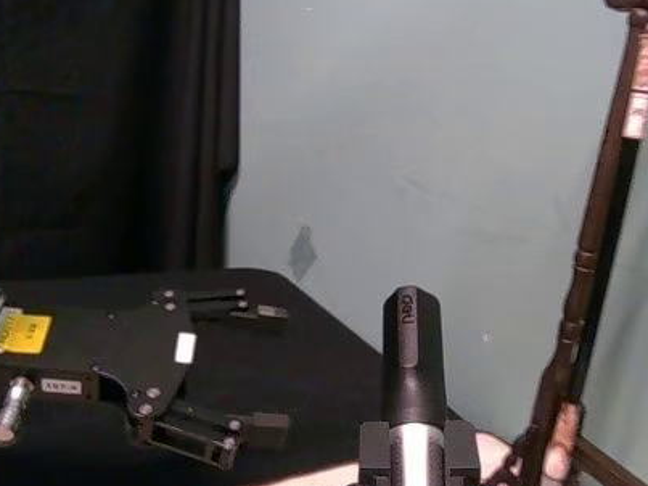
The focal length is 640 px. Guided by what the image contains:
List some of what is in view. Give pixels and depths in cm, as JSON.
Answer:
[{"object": "marker", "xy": [415, 393], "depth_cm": 16.3}]

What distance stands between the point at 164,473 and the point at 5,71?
55.8 centimetres

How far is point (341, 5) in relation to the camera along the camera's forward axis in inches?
26.96

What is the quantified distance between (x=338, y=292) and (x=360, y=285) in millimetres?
49

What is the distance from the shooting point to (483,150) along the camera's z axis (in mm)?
515

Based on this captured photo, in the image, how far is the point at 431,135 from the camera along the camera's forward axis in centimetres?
57.0

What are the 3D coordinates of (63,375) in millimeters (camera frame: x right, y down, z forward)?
(-122, 63, 312)

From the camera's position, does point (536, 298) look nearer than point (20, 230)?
Yes

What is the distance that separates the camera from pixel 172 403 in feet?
1.013

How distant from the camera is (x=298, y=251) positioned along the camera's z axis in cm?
79.5

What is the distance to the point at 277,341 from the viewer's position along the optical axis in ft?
2.098

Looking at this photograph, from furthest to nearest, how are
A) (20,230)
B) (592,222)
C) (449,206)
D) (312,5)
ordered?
1. (20,230)
2. (312,5)
3. (449,206)
4. (592,222)

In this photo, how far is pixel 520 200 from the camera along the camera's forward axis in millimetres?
482

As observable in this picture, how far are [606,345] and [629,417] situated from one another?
1.94 inches

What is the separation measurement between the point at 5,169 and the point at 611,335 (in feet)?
2.351

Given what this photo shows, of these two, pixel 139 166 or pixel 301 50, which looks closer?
pixel 301 50

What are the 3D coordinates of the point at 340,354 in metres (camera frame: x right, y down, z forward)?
(0.017, 0.110, 0.626)

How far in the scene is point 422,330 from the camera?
17.4cm
